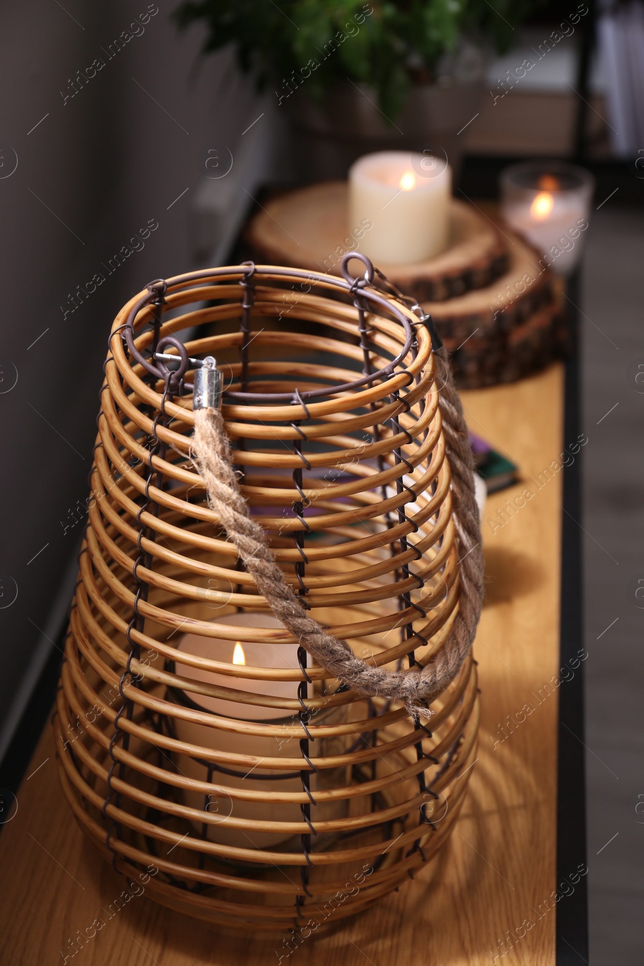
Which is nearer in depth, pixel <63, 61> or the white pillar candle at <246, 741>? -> the white pillar candle at <246, 741>
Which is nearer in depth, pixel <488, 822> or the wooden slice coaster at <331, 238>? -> pixel <488, 822>
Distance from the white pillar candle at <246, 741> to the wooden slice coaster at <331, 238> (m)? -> 0.525 meters
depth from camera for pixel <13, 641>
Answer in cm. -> 78.2 centimeters
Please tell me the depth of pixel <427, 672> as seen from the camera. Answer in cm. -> 57.6 centimeters
